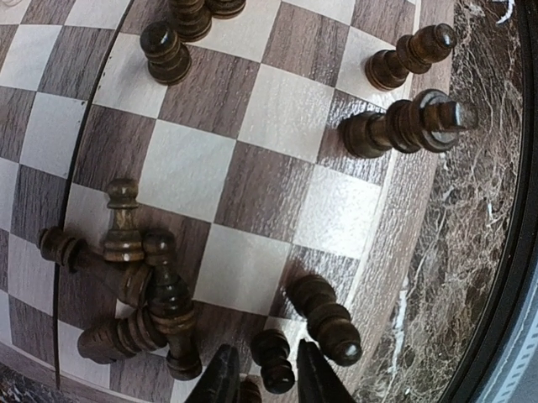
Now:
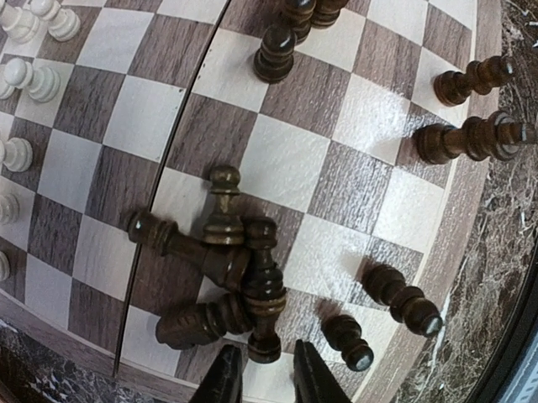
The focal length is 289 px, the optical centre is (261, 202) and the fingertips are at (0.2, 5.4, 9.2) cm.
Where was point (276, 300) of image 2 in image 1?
[182, 317]
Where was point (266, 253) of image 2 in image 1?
[167, 269]
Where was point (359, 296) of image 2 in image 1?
[285, 309]
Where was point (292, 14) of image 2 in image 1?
[179, 7]
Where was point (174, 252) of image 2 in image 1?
[81, 269]
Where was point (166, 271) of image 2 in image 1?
[84, 286]
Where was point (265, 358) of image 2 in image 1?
[183, 376]
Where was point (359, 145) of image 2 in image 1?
[271, 144]
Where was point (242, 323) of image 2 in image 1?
[150, 341]
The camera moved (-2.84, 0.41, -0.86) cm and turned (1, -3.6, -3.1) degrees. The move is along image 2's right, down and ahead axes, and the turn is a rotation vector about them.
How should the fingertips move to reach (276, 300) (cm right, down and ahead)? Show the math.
Match in image 1: (182, 317)
Lens distortion: too large to triangulate
Depth by eye ≈ 9.7 cm
Right of the camera = (x − centre x) × depth ÷ focal length = (276 − 261) × 9.7 ÷ 289 = 0.5 cm
Down from the camera = (y − centre y) × depth ÷ focal length = (300 − 202) × 9.7 ÷ 289 = 3.3 cm
Offset = (right, down, depth) − fingertips = (0.5, 3.3, 9.7) − (0.2, 5.4, 9.2) = (0.3, -2.1, 0.5) cm
If I closed now, would that point be between the fingertips? maybe
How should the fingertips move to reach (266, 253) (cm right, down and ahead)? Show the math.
Match in image 1: (167, 269)
Lens distortion: small
Without the rotation = (167, 269) rotated by (-1, 3.6, 3.1) degrees = (183, 268)
Shift in x = 183 − 266 = -83 px
Pixels from centre = 183 − 261 = -78 px
Depth = (focal length × move right − pixels from centre × move ahead) ÷ shift = (289 × (-2.84) − (-78) × (-0.86)) ÷ (-83) = (-820.76 − 67.08) ÷ (-83) = -887.84 ÷ (-83) = 10.7 cm
Right of the camera = (x − centre x) × depth ÷ focal length = (266 − 261) × 10.7 ÷ 289 = 0.2 cm
Down from the camera = (y − centre y) × depth ÷ focal length = (253 − 202) × 10.7 ÷ 289 = 1.9 cm
Offset = (right, down, depth) − fingertips = (0.2, 1.9, 10.7) − (0.2, 5.4, 9.2) = (0.0, -3.5, 1.5) cm
If I closed now, would that point be between the fingertips? no
